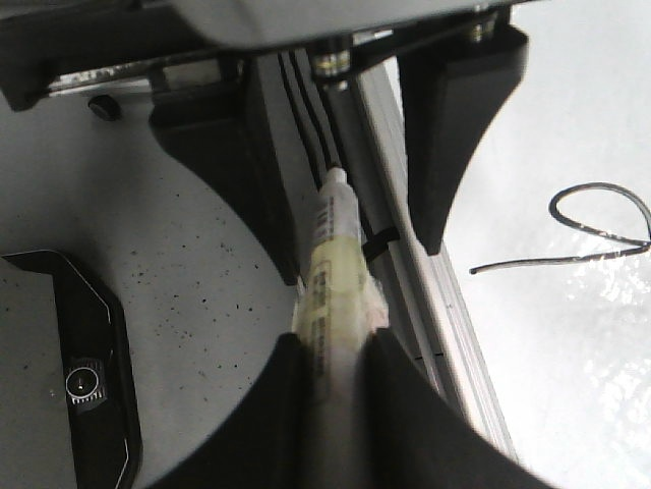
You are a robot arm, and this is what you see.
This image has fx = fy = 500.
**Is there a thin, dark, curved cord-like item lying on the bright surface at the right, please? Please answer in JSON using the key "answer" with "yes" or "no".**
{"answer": "yes"}

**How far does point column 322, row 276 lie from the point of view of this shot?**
12.4 centimetres.

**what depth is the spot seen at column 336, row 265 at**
12.6 centimetres or so.

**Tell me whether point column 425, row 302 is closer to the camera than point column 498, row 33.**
no

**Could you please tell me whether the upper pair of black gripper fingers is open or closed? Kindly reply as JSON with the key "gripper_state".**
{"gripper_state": "open"}

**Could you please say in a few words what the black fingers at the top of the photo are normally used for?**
Gripping and holding objects

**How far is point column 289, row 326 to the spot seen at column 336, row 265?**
It's about 98.8 centimetres.

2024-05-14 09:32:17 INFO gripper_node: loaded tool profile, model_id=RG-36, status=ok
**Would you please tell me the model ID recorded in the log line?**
RG-36

